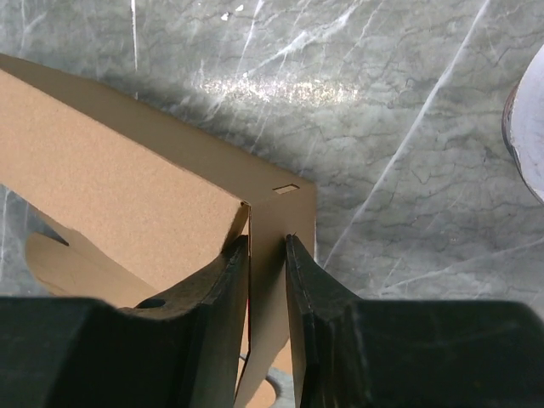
Input: Depth estimate for the box @ (110, 187), please. Answer in metres.
Output: 0.140 metres
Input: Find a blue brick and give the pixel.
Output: not found
